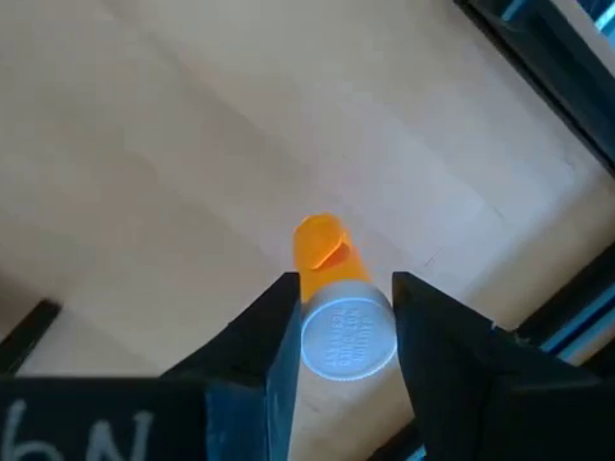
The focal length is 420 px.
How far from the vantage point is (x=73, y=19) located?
175mm

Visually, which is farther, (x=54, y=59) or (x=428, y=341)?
(x=54, y=59)

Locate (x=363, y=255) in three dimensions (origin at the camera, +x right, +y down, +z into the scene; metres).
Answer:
(0.030, 0.013, 0.222)

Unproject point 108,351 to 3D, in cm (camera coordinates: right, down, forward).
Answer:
(-11.3, 6.9, 23.1)

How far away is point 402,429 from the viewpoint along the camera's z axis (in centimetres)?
26.3

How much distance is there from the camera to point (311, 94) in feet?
0.632

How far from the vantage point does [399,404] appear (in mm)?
258

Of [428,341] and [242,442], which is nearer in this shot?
[242,442]

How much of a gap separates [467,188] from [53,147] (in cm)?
20.4

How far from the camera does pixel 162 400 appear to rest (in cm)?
3.3

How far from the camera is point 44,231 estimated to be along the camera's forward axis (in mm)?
205

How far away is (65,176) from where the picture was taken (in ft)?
0.646

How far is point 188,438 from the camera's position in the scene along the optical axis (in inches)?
1.41

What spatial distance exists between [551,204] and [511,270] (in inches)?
1.61

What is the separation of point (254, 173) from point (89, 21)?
0.097 meters

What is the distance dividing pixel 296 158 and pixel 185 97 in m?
0.059

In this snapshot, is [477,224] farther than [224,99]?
Yes
